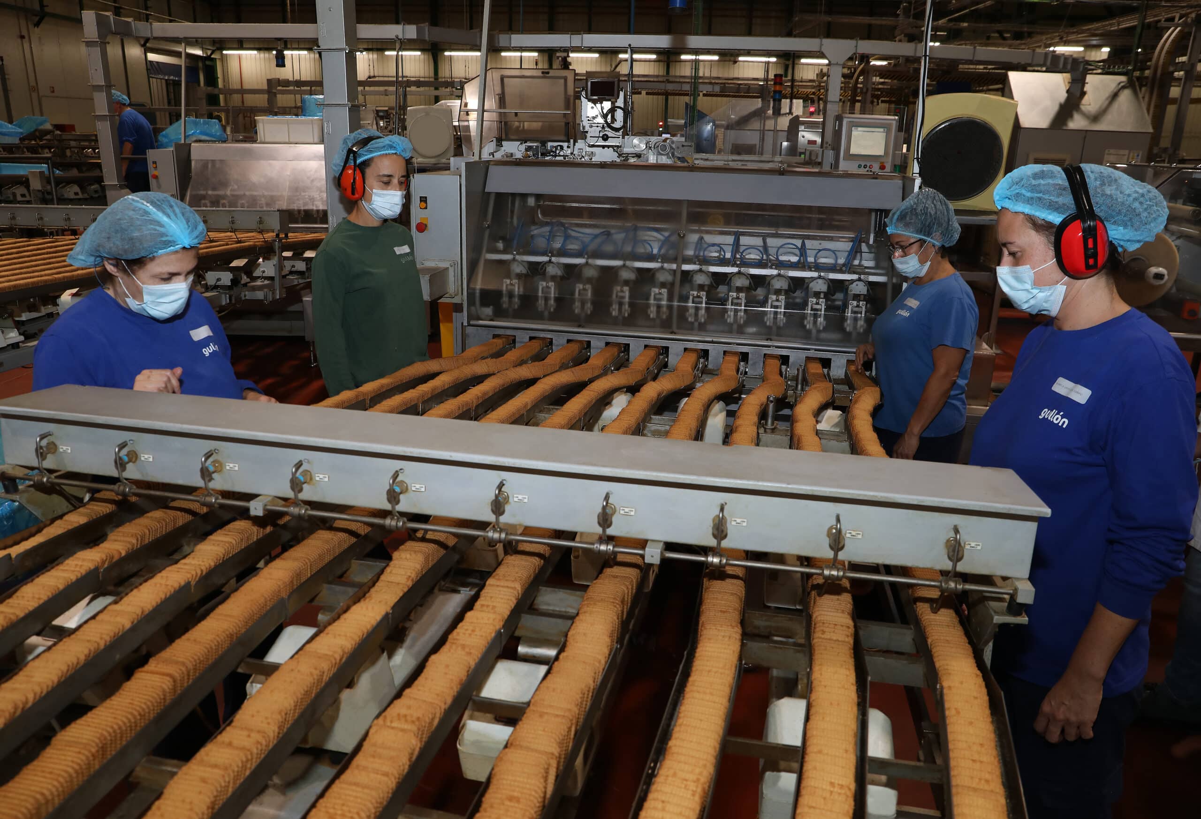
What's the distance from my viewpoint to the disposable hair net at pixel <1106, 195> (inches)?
Looks like 61.6 in.

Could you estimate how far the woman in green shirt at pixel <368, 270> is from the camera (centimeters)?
284.2 cm.

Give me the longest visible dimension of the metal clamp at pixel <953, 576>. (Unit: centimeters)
Around 12.3 cm, longest side.

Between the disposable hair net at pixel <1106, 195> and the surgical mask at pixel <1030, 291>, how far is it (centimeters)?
I'd say 18.7 cm.

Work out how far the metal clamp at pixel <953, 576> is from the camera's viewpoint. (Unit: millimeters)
The camera is 1385 mm from the metal clamp at pixel <953, 576>.

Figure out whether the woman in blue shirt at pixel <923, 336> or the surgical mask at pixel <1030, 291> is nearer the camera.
It looks like the surgical mask is nearer.

